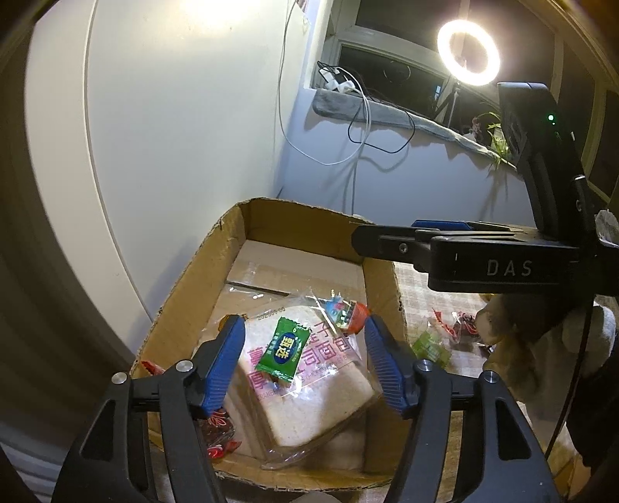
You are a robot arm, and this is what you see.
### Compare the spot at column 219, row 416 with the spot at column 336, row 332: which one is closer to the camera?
The spot at column 219, row 416

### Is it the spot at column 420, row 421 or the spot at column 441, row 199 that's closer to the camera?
The spot at column 420, row 421

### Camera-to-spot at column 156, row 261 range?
18.0 cm

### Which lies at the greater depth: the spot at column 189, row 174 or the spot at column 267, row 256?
The spot at column 267, row 256

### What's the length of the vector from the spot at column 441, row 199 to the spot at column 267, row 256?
65.5 cm

